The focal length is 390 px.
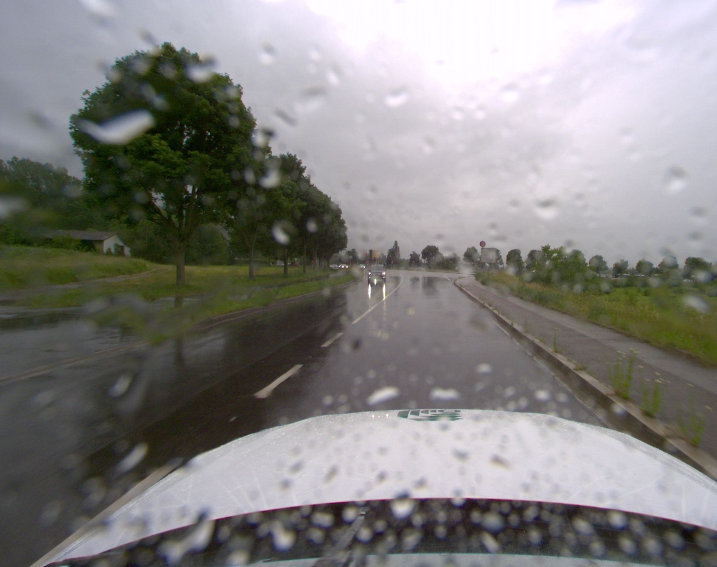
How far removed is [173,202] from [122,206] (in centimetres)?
226

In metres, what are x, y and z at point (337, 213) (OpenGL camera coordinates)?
(-2.94, 11.66, -66.28)

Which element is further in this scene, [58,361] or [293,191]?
[293,191]

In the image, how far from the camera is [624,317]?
27.3 ft

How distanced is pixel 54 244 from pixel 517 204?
75.2m

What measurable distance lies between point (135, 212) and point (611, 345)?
21.9 metres

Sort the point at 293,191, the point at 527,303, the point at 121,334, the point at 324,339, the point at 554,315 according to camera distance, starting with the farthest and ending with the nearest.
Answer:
the point at 293,191
the point at 527,303
the point at 121,334
the point at 554,315
the point at 324,339

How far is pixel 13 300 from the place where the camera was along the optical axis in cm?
1656

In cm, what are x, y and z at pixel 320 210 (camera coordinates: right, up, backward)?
(-342, 723, -3947)

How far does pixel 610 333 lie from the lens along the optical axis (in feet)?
23.1

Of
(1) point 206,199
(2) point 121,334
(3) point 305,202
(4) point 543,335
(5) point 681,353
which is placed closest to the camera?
(5) point 681,353

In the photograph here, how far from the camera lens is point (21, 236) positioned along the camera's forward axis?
7116cm

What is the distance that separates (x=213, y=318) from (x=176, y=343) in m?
1.05

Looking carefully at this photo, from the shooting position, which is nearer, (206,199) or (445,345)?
(445,345)

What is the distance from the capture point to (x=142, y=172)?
17230 millimetres

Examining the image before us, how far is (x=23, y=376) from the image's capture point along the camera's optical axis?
6.51 meters

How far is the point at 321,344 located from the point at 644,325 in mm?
6590

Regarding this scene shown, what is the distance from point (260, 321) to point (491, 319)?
8.75 metres

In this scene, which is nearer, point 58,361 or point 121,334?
point 58,361

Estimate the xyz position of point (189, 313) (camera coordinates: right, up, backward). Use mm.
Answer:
(-4444, -784, -11627)

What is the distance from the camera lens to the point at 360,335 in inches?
347

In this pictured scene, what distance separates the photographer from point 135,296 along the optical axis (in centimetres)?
1613

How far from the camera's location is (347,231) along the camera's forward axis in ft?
219
